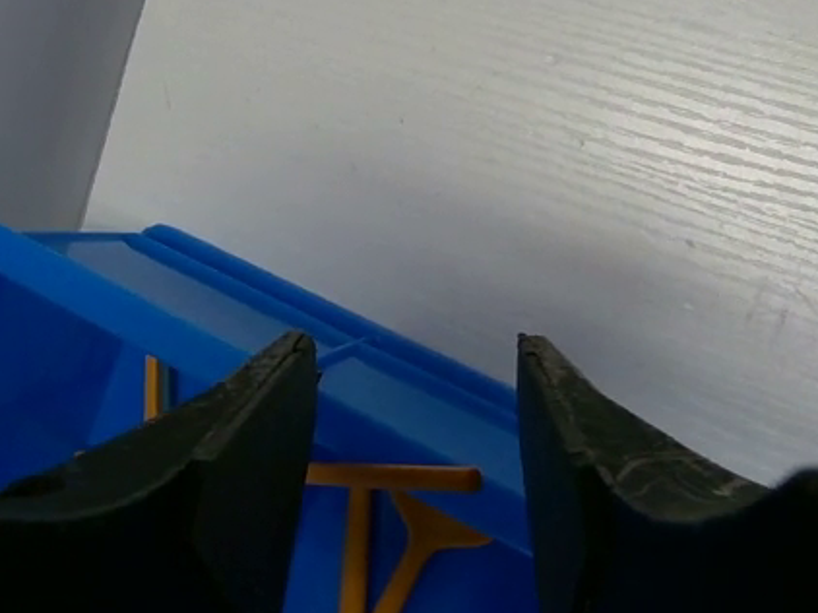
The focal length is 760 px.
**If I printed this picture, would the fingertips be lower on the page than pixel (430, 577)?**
Nope.

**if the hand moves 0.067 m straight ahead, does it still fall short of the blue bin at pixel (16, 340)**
Nope

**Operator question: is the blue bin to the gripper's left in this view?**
Yep

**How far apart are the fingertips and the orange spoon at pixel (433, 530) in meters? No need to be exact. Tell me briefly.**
0.10 m, roughly.

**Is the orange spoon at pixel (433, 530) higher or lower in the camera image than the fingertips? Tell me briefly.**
The orange spoon at pixel (433, 530) is lower in the camera image.

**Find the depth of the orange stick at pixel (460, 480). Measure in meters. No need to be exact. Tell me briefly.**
Depth: 0.14 m.

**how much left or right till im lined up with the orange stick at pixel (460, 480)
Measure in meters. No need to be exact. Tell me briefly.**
0.01 m to the right, more or less.

